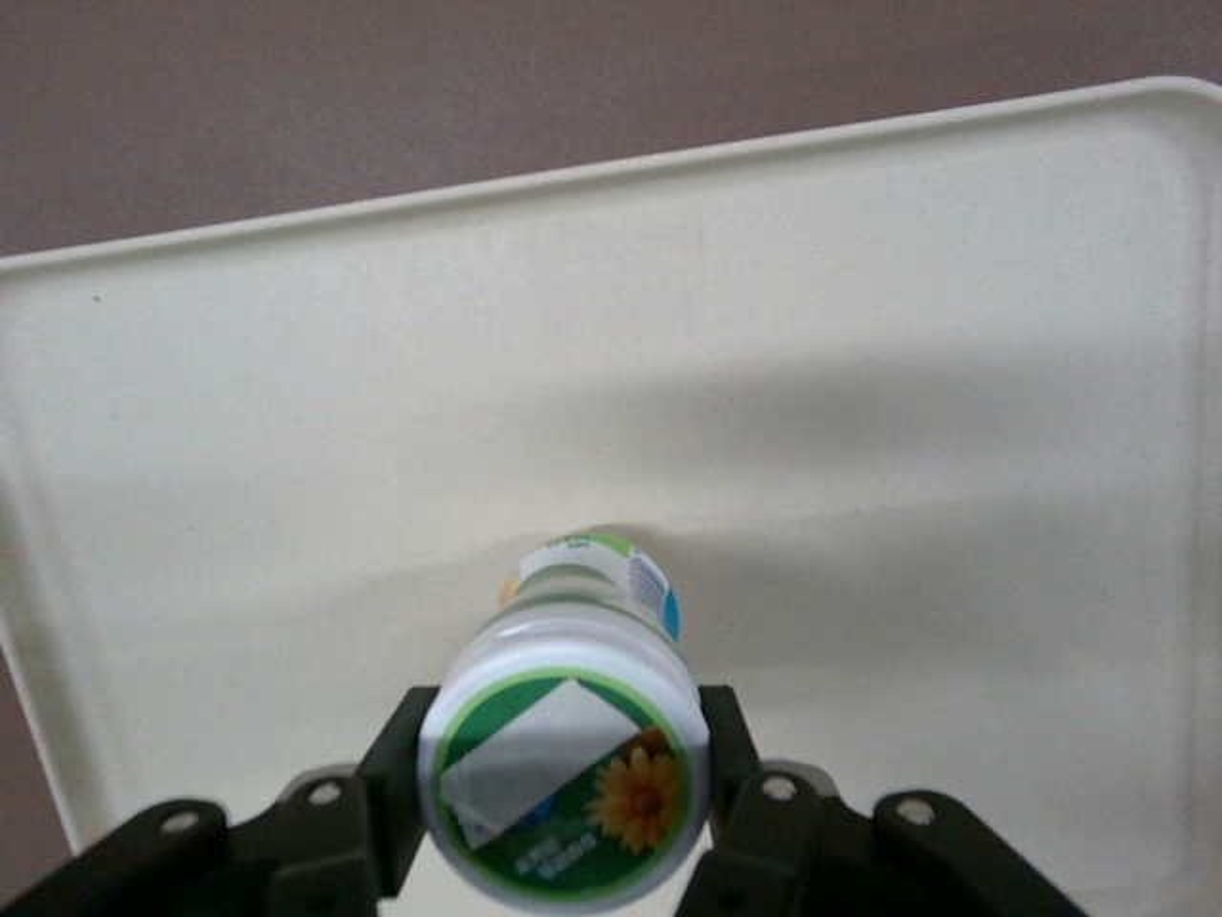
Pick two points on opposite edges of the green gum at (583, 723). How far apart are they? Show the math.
True span ~ 4.9 cm
Endpoints: (422, 723), (707, 723)
Span in the image = 707 - 422 = 285 px
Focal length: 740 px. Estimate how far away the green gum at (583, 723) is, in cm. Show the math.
Depth = focal length * true span / span in the image = 740 * 4.9 / 285 = 12.7 cm
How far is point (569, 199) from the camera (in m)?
0.21
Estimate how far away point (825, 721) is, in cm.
23.5
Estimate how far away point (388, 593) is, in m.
0.23
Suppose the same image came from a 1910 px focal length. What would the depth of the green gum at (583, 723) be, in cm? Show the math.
Depth = focal length * true span / span in the image = 1910 * 4.9 / 285 = 32.8 cm
